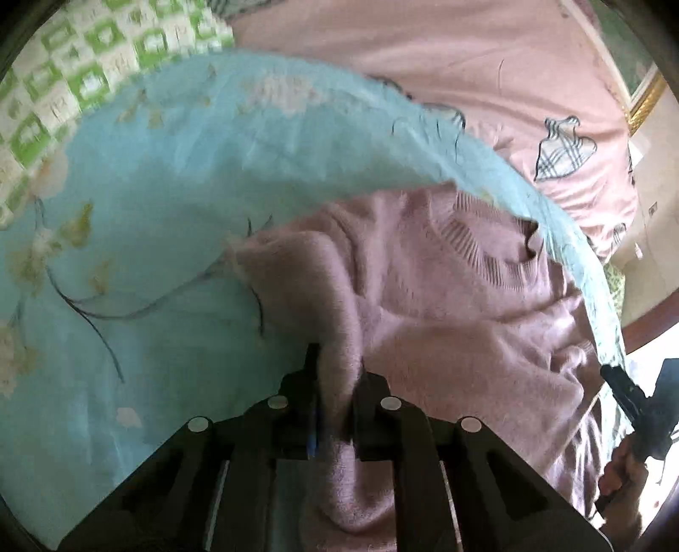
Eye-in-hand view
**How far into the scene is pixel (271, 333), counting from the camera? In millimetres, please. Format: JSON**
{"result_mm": 127}

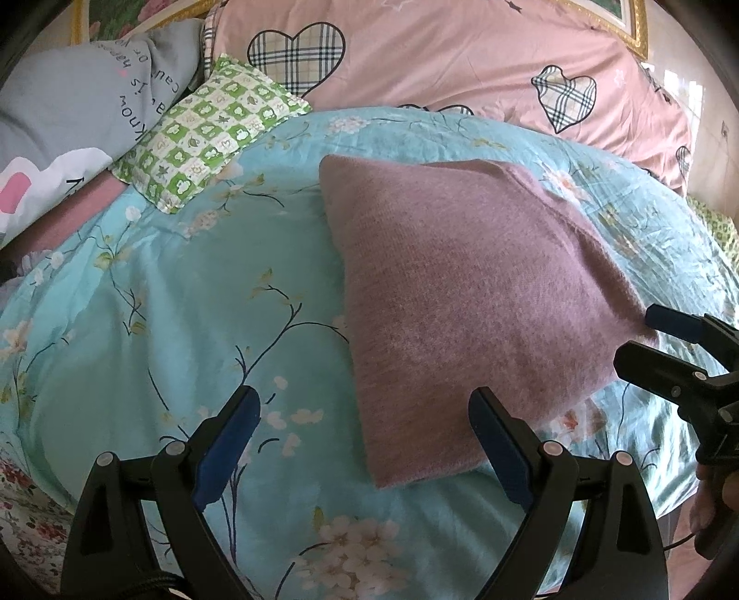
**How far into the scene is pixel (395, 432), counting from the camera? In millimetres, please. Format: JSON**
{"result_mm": 123}

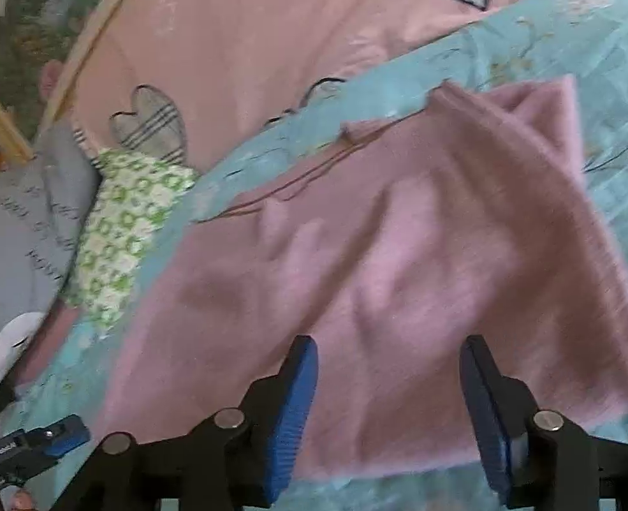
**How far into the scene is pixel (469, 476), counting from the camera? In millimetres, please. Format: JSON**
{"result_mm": 132}

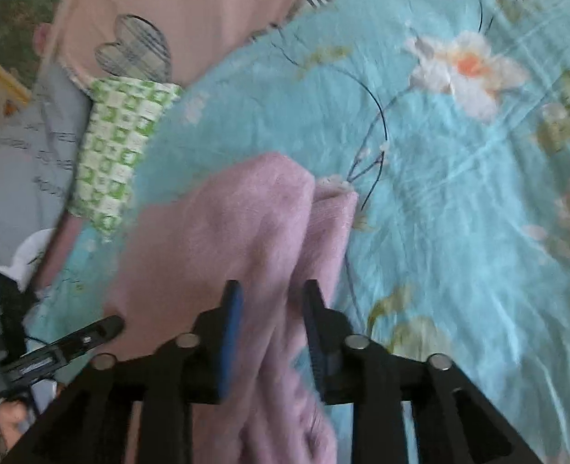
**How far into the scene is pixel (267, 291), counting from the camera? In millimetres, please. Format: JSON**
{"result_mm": 143}

